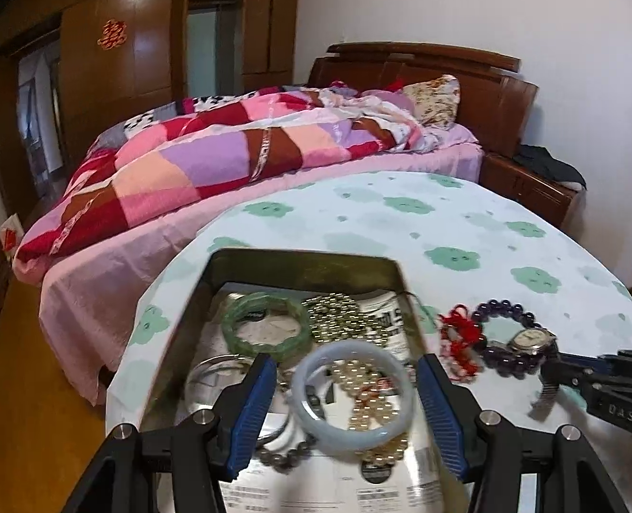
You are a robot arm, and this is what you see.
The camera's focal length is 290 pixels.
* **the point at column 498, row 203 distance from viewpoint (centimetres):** 41
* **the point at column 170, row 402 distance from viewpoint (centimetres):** 14
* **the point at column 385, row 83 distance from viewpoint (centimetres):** 182
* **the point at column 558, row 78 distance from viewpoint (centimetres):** 98
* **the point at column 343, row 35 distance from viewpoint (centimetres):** 223
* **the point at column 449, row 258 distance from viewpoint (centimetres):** 30
